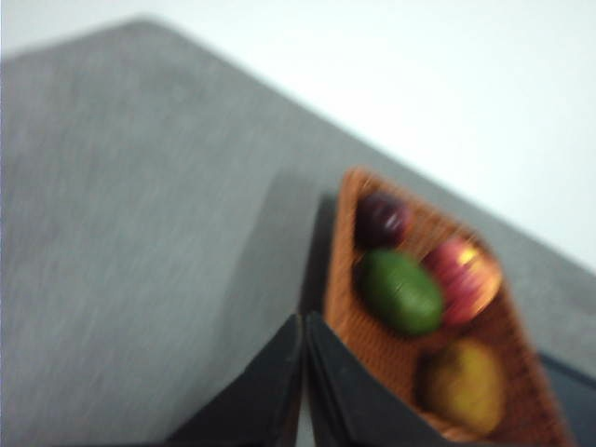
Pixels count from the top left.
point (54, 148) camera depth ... 34.6 cm
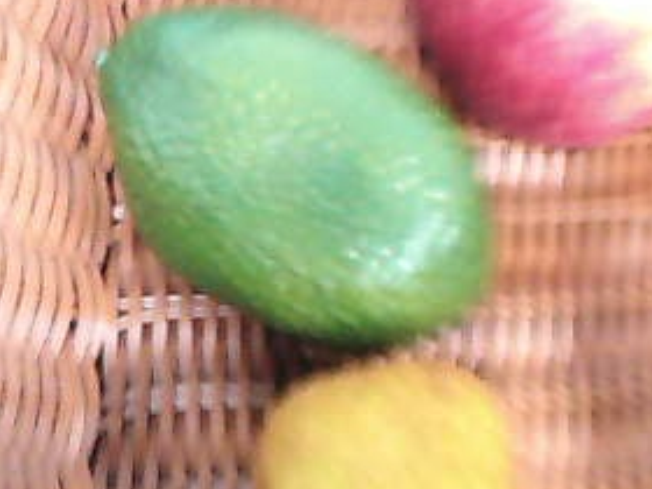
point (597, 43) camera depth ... 20.4 cm
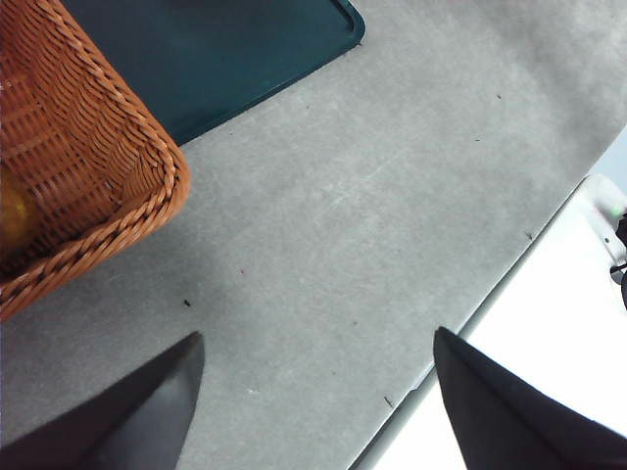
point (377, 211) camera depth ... 37.5 cm
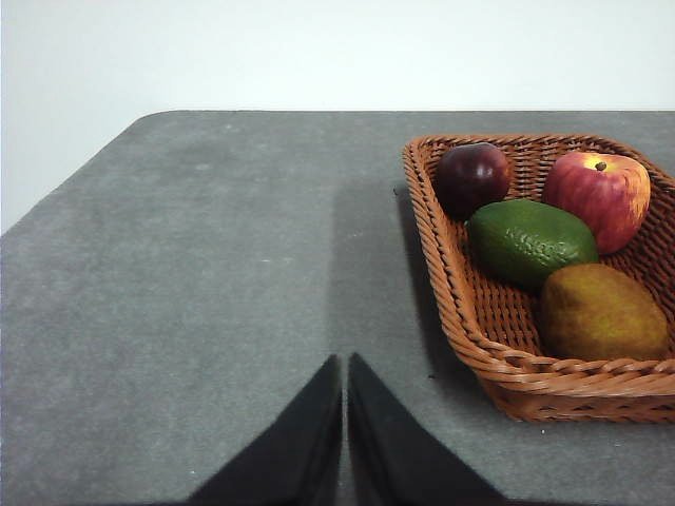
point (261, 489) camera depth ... 6.9 cm
